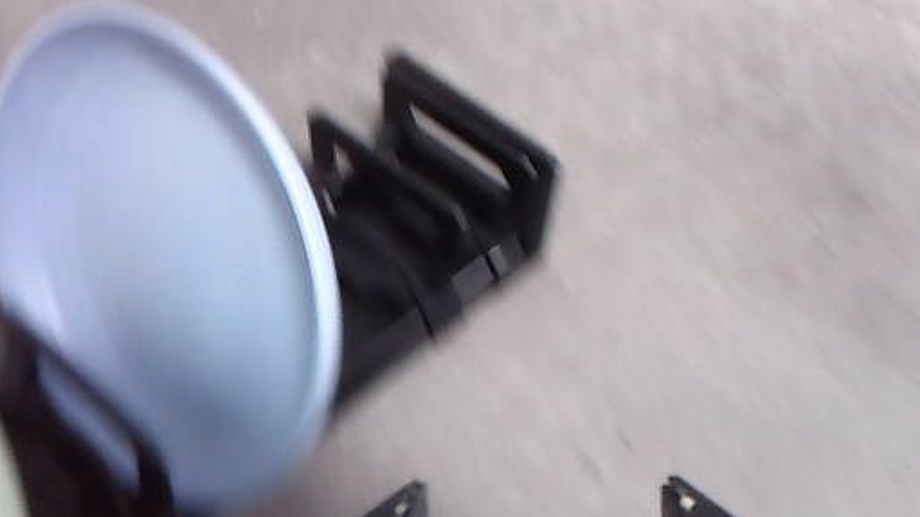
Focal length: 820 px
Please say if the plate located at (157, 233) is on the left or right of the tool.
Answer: Left
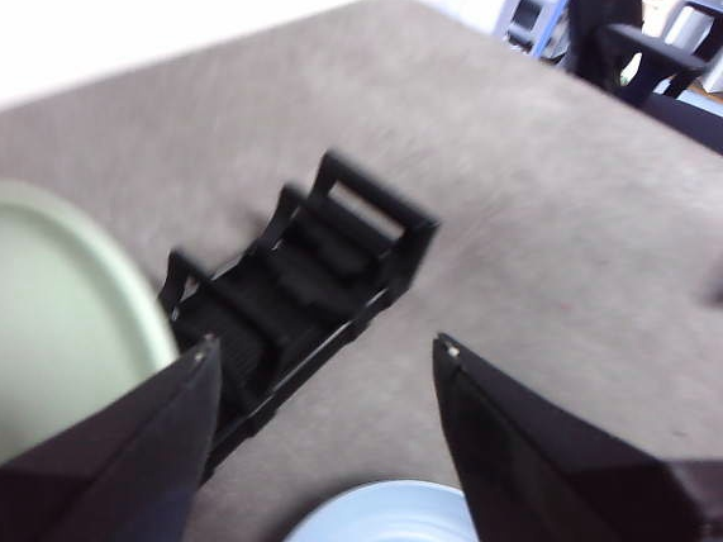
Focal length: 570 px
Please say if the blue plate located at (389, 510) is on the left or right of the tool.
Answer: Right
